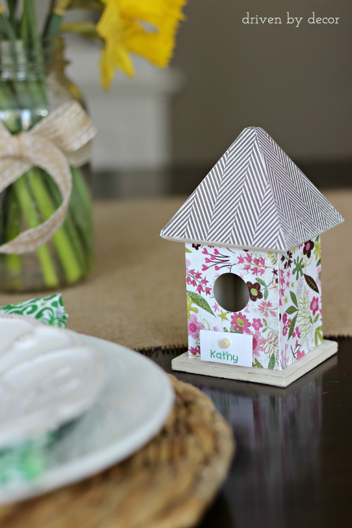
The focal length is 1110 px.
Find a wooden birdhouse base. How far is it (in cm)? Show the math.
Position in the image: (254, 371)
Endpoints: (173, 369), (337, 351)
Size in pixels = √((337 − 173)² + (369 − 351)²) = 165 px
Real size ≈ 8.0 cm
Depth = focal length × real size ÷ size in pixels = 1110 × 8.0 ÷ 165 = 53.8 cm
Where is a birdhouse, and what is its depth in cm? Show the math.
Position in the image: (254, 266)
Endpoints: (254, 127), (254, 380)
Size in pixels = 380 − 127 = 253 px
Real size ≈ 12.2 cm
Depth = focal length × real size ÷ size in pixels = 1110 × 12.2 ÷ 253 = 53.5 cm
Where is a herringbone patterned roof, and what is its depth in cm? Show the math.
Position in the image: (253, 200)
Endpoints: (167, 223), (320, 193)
Size in pixels = √((320 − 167)² + (223 − 193)²) = 156 px
Real size ≈ 7.4 cm
Depth = focal length × real size ÷ size in pixels = 1110 × 7.4 ÷ 156 = 52.7 cm
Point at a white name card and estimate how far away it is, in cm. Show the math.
Position in the image: (226, 348)
Endpoints: (200, 343), (251, 352)
Size in pixels = √((251 − 200)² + (352 − 343)²) = 52 px
Real size ≈ 2.5 cm
Depth = focal length × real size ÷ size in pixels = 1110 × 2.5 ÷ 52 = 53.4 cm
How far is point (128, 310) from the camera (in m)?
0.670
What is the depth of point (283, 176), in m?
0.534
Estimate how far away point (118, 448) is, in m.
0.378
